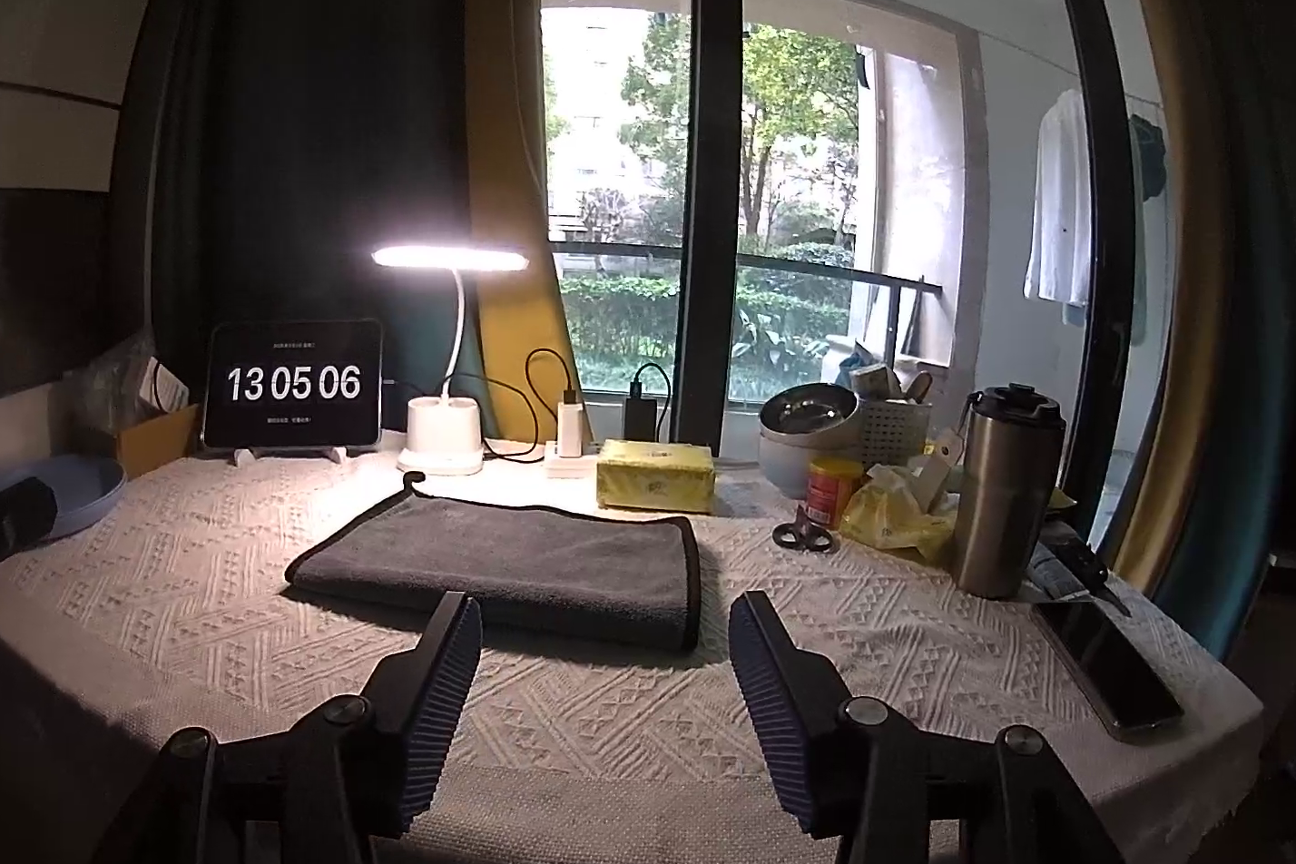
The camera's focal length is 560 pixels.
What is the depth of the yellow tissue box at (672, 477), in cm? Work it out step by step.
True size ≈ 12.0 cm
Edges: (597, 472), (714, 480)
Size in pixels = √((714 − 597)² + (480 − 472)²) = 117 px
Distance from the camera = focal length × true size / size in pixels = 560 × 12.0 / 117 = 57.4 cm
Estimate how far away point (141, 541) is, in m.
0.385
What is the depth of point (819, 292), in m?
2.409
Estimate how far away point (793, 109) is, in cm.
219.0
